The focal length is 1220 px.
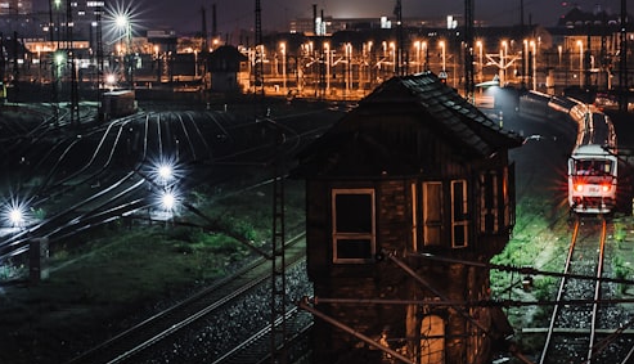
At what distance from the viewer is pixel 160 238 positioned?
107 ft

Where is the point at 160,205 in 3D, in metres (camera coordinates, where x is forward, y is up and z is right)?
(32.90, -0.63, -4.25)

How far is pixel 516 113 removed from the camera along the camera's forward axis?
63803 mm

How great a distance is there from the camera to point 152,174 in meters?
41.2

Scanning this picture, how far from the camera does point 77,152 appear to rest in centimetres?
4781

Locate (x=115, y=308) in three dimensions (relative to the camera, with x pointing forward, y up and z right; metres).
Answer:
(24.62, -2.55, -4.09)

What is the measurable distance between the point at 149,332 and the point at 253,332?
6.35 feet

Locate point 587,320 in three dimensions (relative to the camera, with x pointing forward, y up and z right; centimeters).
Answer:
(2359, -268, 521)

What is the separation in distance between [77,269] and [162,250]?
3.23 m

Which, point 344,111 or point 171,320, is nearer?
point 171,320

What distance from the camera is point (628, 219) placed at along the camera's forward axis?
1363 inches

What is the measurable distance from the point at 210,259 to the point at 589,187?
36.3ft

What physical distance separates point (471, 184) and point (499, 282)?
9.12m

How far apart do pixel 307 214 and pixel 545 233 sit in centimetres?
1672

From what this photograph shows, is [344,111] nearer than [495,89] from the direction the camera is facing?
Yes

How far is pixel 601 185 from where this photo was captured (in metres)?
33.8

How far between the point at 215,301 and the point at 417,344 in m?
8.94

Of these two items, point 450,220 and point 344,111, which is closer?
point 450,220

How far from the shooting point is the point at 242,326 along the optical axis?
23279mm

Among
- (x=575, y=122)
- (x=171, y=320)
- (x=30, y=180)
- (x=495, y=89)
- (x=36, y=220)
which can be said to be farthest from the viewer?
(x=495, y=89)

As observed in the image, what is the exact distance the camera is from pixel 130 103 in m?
66.9

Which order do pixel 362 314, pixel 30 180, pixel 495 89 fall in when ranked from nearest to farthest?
pixel 362 314 < pixel 30 180 < pixel 495 89

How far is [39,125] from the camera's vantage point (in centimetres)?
5881
